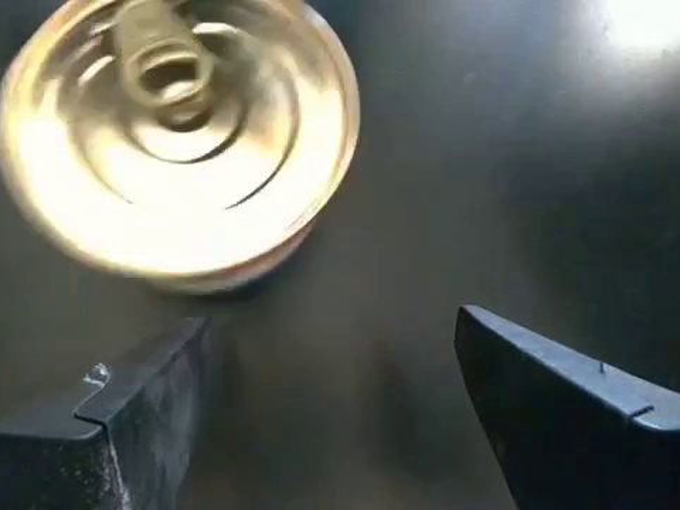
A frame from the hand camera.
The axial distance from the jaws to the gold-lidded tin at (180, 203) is 1.8 centimetres.
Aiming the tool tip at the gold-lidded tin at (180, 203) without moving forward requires 4.2 centimetres left and 2.7 centimetres up.
